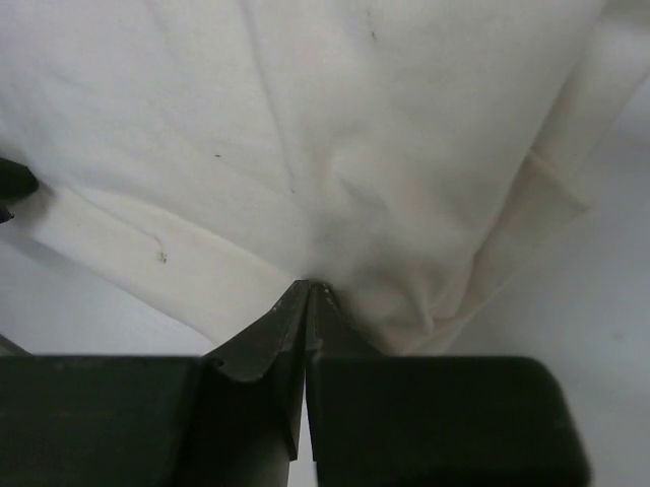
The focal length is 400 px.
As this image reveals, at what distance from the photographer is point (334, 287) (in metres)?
0.147

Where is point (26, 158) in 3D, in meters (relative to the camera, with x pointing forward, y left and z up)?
(0.208, 0.158, 0.048)

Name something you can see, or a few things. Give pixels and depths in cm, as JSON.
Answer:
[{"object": "cloth", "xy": [335, 133], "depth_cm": 12.4}]

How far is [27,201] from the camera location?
0.760 ft

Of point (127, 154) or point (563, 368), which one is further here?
point (127, 154)

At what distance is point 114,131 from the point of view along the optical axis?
0.167 m

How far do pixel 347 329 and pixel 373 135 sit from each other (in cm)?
5.9

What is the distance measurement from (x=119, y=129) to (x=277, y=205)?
80mm

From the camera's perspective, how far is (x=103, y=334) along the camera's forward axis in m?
0.265

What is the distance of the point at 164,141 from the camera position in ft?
0.519

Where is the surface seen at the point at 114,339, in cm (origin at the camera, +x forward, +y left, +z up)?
(26.2, 14.0, -6.0)

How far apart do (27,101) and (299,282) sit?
0.157m

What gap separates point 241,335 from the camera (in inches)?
3.71

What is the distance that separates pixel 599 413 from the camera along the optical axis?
5.41 inches

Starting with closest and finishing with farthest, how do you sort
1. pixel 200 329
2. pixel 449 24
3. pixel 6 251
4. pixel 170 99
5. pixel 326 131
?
pixel 449 24
pixel 326 131
pixel 170 99
pixel 200 329
pixel 6 251

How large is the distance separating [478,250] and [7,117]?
230 millimetres

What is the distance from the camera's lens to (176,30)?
0.441ft

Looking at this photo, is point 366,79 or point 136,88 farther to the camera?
point 136,88
